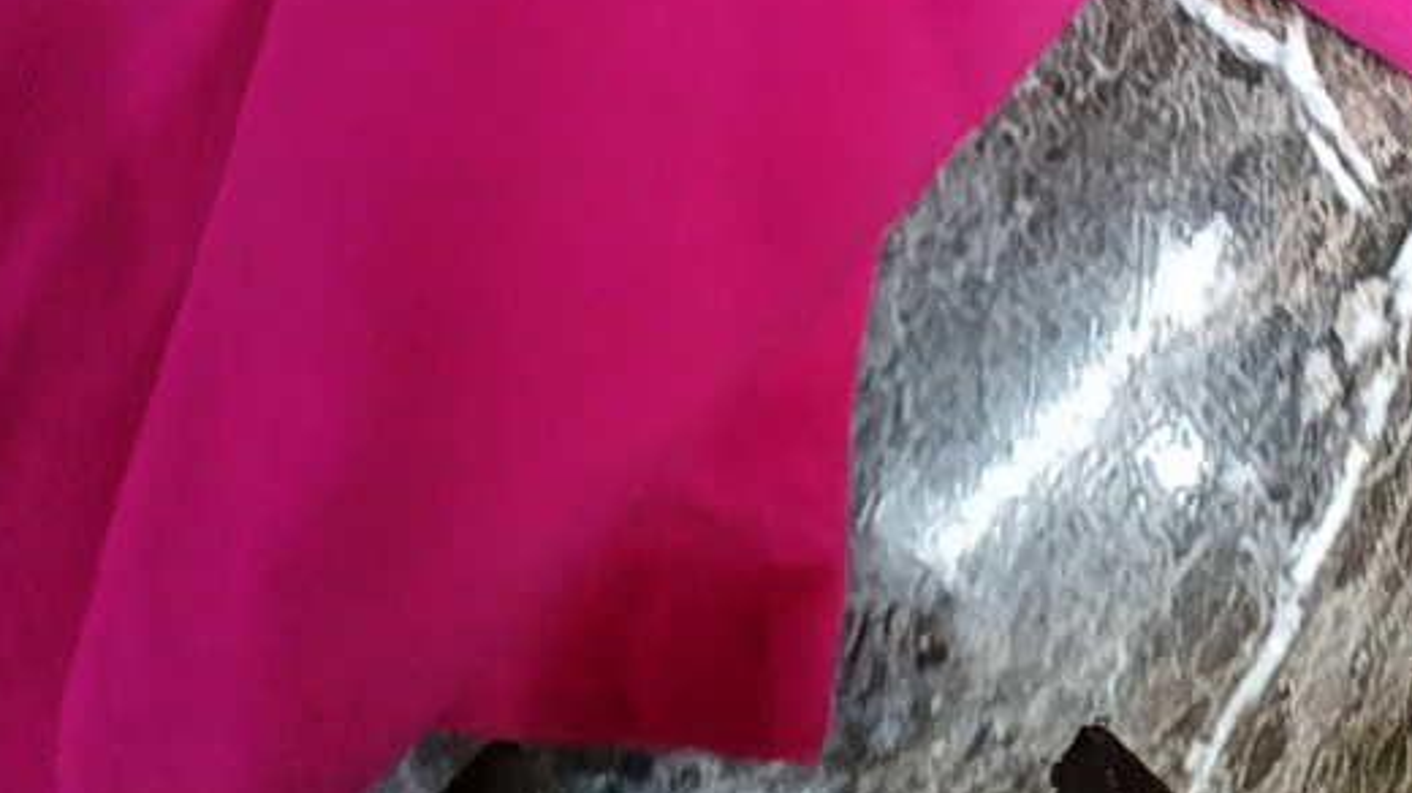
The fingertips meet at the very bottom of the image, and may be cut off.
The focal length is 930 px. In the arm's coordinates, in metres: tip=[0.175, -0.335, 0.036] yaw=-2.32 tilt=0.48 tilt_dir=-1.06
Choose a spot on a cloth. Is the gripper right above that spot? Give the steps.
Cloth: at (465, 36)
Going straight down, the gripper lands at: (786, 748)
Gap right in the image: about -0.029 m
Gap up in the image: about 0.073 m
Image right, in the arm's axes = (cos(yaw), sin(yaw)) = (cos(-2.32), sin(-2.32)) = (-0.681, -0.732)
Image up, in the arm's axes = (-sin(yaw), cos(yaw)) = (0.732, -0.681)
Move = gap right * image right + gap up * image up = -0.029 * (-0.681, -0.732) + 0.073 * (0.732, -0.681) = (0.073, -0.028) m
Target = tip + move = (0.175, -0.335) + (0.073, -0.028) = (0.248, -0.363) m
Length of the move = sqrt(0.073^2 + (-0.028)^2) = 0.078 m
Lined up (within 0.02 m)? 0.078 >= 0.02, so no
